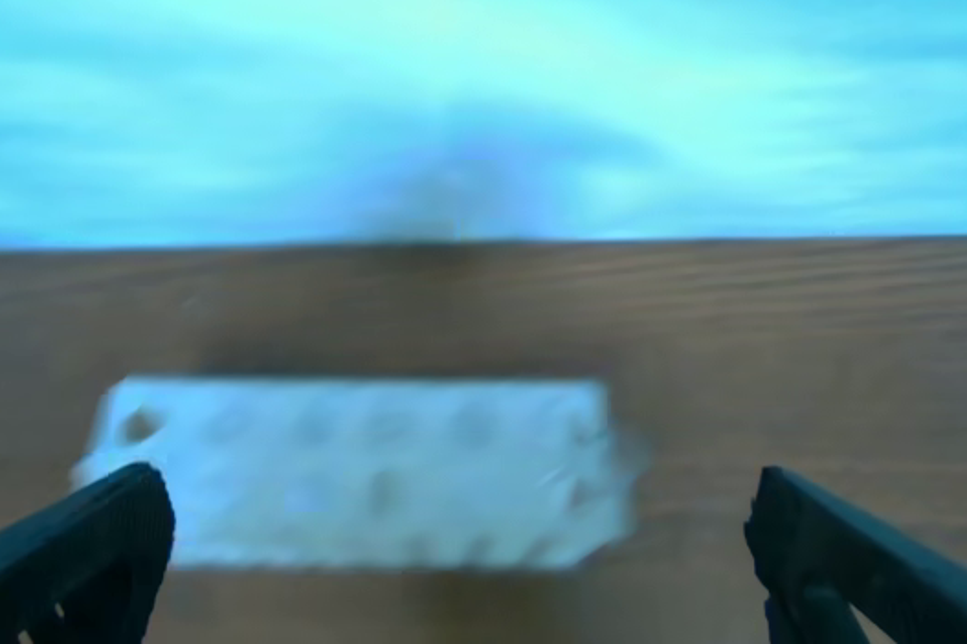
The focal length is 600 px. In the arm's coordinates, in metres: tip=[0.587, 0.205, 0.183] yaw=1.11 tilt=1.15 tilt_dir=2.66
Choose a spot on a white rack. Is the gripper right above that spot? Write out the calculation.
White rack: at (362, 470)
Going straight down, the gripper lands at: (467, 612)
Offset right in the picture ≈ -0.037 m
Offset up in the picture ≈ 0.034 m
Picture right, in the arm's axes = (cos(yaw), sin(yaw)) = (cos(1.11), sin(1.11)) = (0.445, 0.896)
Picture up, in the arm's axes = (-sin(yaw), cos(yaw)) = (-0.896, 0.445)
Move = offset right × picture right + offset up × picture up = -0.037 × (0.445, 0.896) + 0.034 × (-0.896, 0.445) = (-0.047, -0.018) m
Goal = tip + move = (0.587, 0.205) + (-0.047, -0.018) = (0.540, 0.187) m
Distance to move = √((-0.047)² + (-0.018)²) = 0.050 m
Lined up (within 0.02 m)? 0.050 ≥ 0.02, so no
